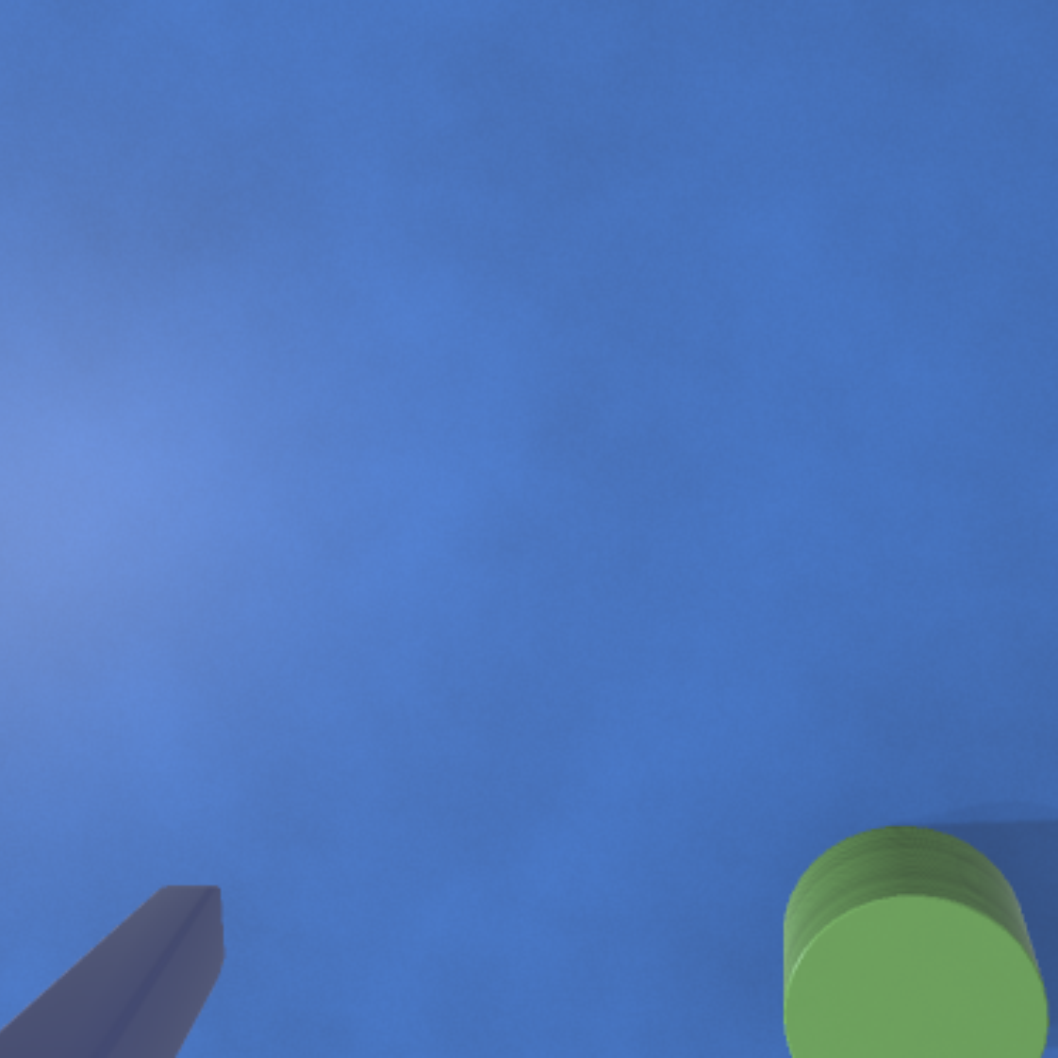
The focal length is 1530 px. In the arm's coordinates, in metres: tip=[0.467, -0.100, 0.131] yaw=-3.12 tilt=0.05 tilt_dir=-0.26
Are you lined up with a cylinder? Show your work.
Cylinder: at (909, 954)
Going straight down, the gripper lands at: (747, 455)
Offset right in the picture ≈ 0.027 m
Offset up in the picture ≈ -0.077 m
Picture right, in the arm's axes = (cos(yaw), sin(yaw)) = (cos(-3.12), sin(-3.12)) = (-1.000, -0.022)
Picture up, in the arm's axes = (-sin(yaw), cos(yaw)) = (0.022, -1.000)
Move = offset right × picture right + offset up × picture up = 0.027 × (-1.000, -0.022) + (-0.077) × (0.022, -1.000) = (-0.029, 0.076) m
Goal = tip + move = (0.467, -0.100) + (-0.029, 0.076) = (0.438, -0.024) m
Distance to move = √((-0.029)² + 0.076²) = 0.081 m
Lined up (within 0.02 m)? 0.081 ≥ 0.02, so no
